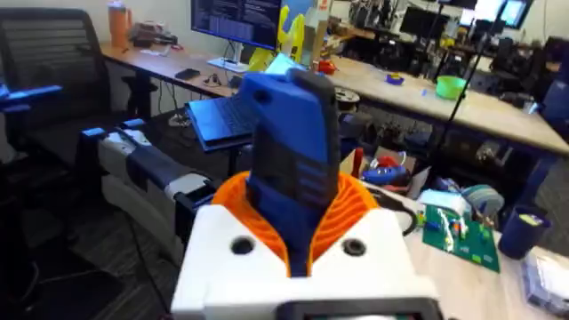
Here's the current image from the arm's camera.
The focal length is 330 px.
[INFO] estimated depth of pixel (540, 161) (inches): 77
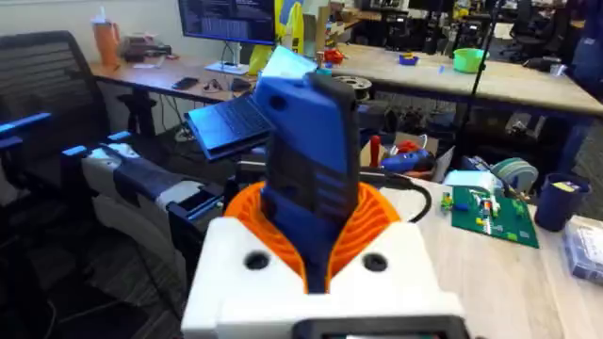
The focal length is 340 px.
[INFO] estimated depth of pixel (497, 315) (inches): 21
